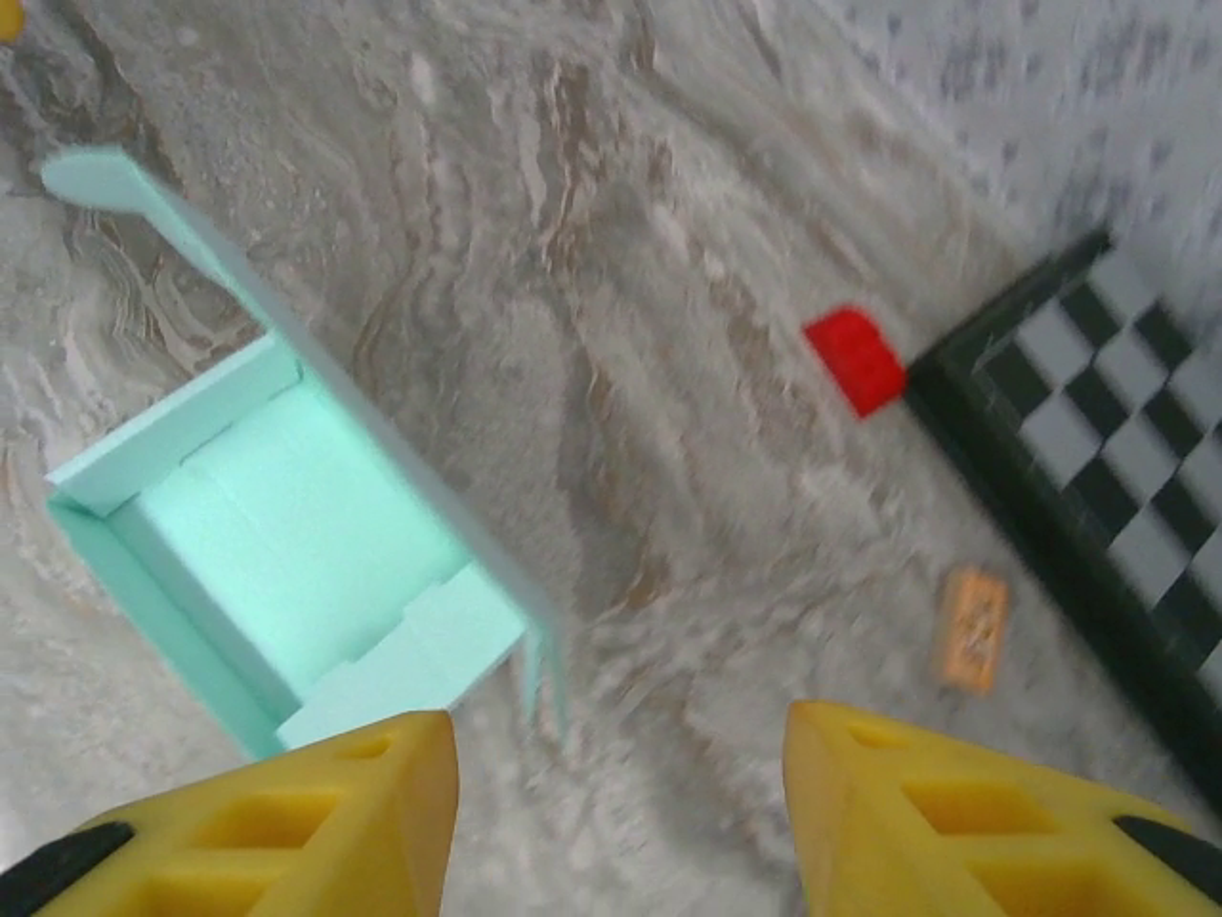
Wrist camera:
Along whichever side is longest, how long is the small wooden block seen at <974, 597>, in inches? 2.5 in.
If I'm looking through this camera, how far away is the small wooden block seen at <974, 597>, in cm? 39.8 cm.
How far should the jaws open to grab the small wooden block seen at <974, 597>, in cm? 3.3 cm.
